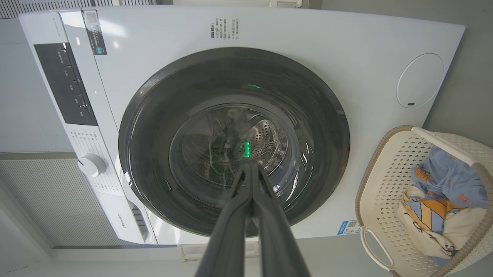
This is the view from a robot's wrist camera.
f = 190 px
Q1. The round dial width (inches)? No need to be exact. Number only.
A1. 2

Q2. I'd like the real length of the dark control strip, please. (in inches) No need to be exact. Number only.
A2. 6

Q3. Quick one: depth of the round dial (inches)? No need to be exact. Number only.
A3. 15

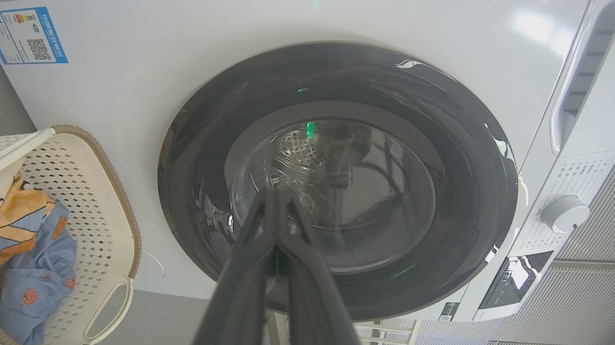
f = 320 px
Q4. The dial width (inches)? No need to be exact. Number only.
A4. 2

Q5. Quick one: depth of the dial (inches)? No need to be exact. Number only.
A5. 15

